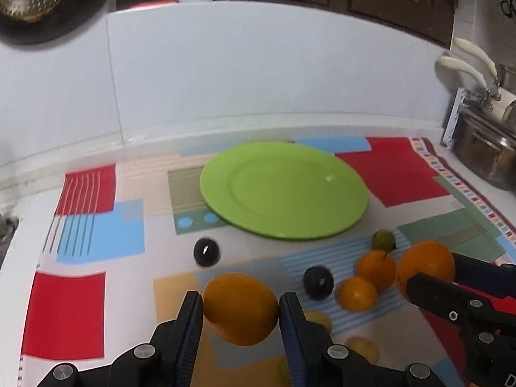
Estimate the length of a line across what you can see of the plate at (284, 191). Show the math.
Physical span ≈ 21.3 cm
Edges: (200, 175), (367, 206)
Span in the image = √((367 - 200)² + (206 - 175)²) = 170 px
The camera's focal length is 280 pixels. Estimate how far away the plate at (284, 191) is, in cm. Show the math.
Distance = focal length · physical span / span in the image = 280 · 21.3 / 170 = 35.1 cm
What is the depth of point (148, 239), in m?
0.293
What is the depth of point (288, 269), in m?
0.266
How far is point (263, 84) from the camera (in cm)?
38.8
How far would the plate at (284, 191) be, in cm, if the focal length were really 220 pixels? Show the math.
Distance = focal length · physical span / span in the image = 220 · 21.3 / 170 = 27.6 cm
